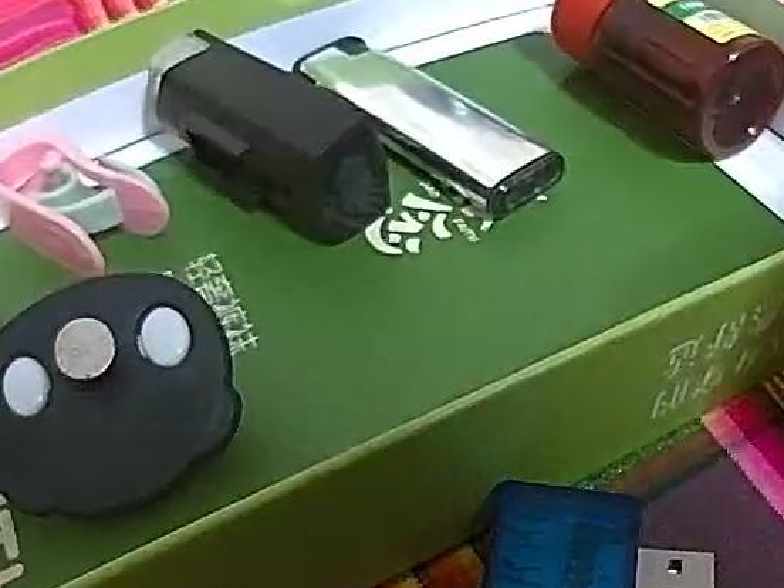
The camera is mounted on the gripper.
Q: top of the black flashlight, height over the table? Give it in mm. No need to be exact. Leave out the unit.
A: 29
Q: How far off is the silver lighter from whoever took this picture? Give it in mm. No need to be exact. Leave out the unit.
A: 185
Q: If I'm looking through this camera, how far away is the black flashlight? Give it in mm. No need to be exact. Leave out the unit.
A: 161
